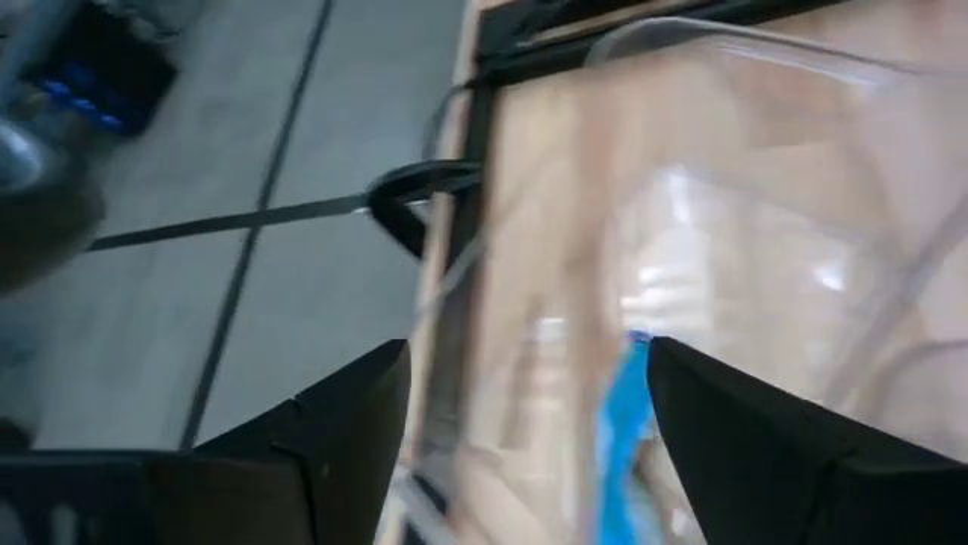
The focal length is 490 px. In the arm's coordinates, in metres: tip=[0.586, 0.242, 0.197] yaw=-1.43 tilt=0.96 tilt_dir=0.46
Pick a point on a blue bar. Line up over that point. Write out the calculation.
Blue bar: at (620, 439)
Going straight down, the gripper lands at: (656, 480)
Offset right in the image ≈ -0.012 m
Offset up in the image ≈ 0.019 m
Image right, in the arm's axes = (cos(yaw), sin(yaw)) = (cos(-1.43), sin(-1.43)) = (0.140, -0.990)
Image up, in the arm's axes = (-sin(yaw), cos(yaw)) = (0.990, 0.140)
Move = offset right × image right + offset up × image up = -0.012 × (0.140, -0.990) + 0.019 × (0.990, 0.140) = (0.017, 0.015) m
Goal = tip + move = (0.586, 0.242) + (0.017, 0.015) = (0.603, 0.257) m
Length of the move = √(0.017² + 0.015²) = 0.023 m
Lined up before moving (within 0.02 m)? 0.023 ≥ 0.02, so no
